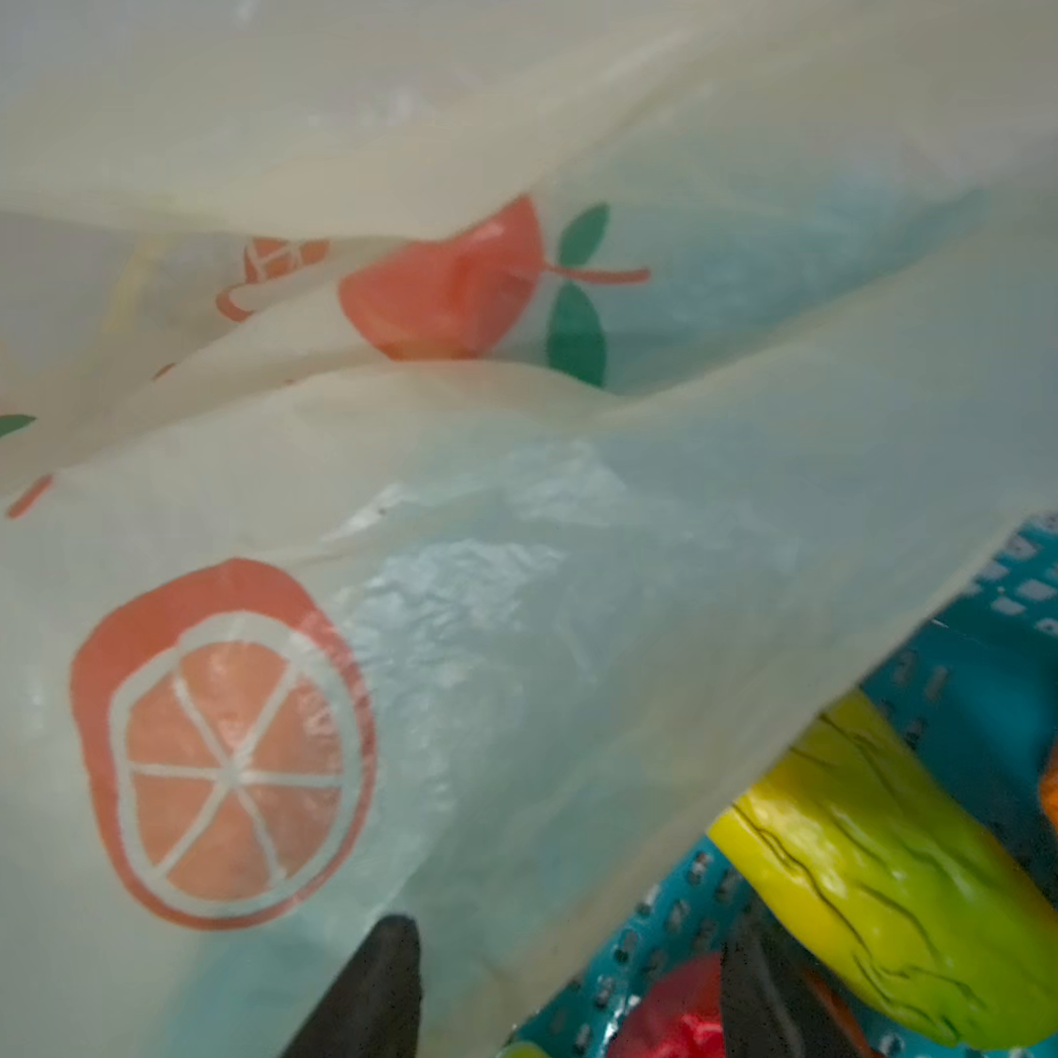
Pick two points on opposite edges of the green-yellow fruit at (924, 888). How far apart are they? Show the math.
True size ~ 4.5 cm
Edges: (833, 972), (987, 831)
Size in pixels = sqrt((987 - 833)**2 + (972 - 831)**2) = 209 px
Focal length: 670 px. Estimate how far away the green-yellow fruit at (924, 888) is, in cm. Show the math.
Distance = focal length * true size / size in pixels = 670 * 4.5 / 209 = 14.4 cm
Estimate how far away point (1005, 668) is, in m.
0.181
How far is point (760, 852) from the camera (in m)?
0.151
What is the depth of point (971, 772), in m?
0.181
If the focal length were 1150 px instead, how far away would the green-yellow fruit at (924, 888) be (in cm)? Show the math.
Distance = focal length * true size / size in pixels = 1150 * 4.5 / 209 = 24.8 cm
